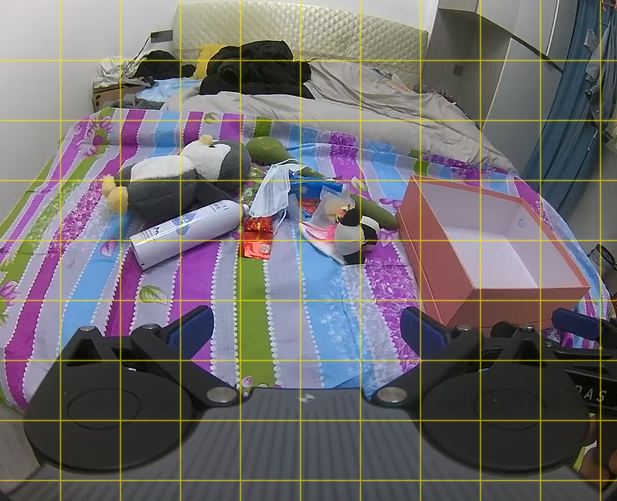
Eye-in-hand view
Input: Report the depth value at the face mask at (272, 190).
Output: 0.589 m
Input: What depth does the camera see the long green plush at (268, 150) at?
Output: 0.711 m
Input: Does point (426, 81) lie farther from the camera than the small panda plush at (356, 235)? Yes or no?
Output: yes
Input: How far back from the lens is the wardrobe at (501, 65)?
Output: 1.419 m
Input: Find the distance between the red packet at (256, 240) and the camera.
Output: 0.511 m
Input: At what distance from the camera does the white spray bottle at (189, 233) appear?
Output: 0.457 m
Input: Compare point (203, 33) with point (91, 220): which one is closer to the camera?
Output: point (91, 220)
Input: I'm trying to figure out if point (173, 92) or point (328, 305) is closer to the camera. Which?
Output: point (328, 305)
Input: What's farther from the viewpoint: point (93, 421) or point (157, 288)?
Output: point (157, 288)
